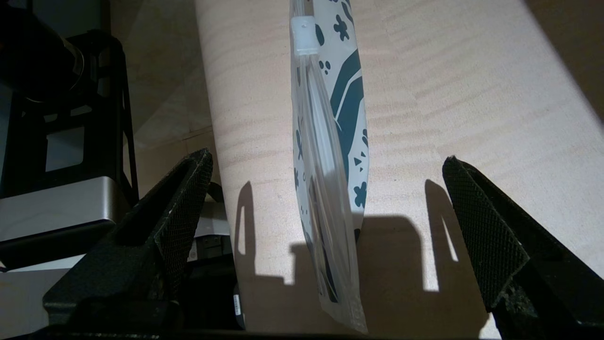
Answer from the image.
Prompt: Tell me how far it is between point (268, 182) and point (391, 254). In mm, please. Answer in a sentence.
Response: The 3D distance between point (268, 182) and point (391, 254) comes to 77mm.

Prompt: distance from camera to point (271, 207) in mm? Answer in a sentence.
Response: The depth of point (271, 207) is 172mm.

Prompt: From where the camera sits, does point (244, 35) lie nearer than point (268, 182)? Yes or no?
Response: No

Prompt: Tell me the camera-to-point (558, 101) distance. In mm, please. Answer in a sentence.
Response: The distance from the camera to point (558, 101) is 162mm.

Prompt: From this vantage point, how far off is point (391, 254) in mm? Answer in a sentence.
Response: In camera coordinates, point (391, 254) has a depth of 154mm.

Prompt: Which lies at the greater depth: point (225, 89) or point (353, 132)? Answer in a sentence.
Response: When point (225, 89) and point (353, 132) are compared by camera distance, the farther is point (225, 89).

